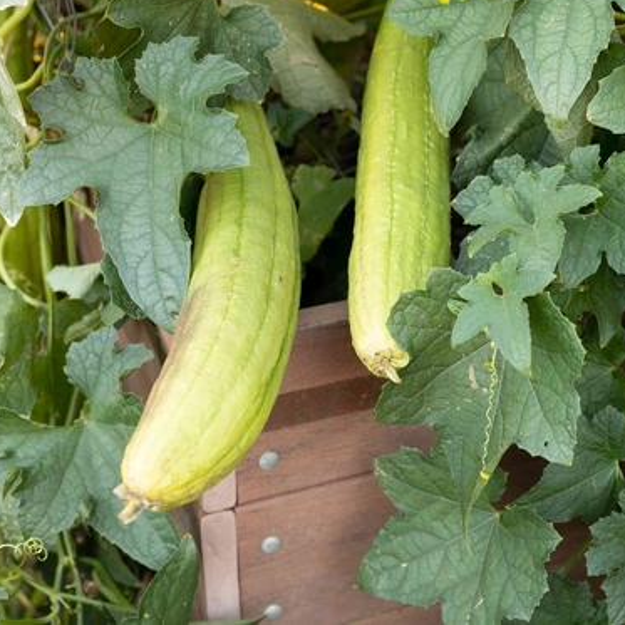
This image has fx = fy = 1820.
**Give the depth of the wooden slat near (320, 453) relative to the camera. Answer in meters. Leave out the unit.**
1.42

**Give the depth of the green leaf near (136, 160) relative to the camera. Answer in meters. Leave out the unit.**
1.30

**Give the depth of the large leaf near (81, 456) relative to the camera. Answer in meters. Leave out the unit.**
1.38

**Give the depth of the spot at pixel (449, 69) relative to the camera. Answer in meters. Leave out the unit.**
1.32

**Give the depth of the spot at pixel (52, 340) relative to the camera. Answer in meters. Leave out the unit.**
1.51

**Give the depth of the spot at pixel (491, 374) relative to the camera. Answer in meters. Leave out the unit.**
1.28

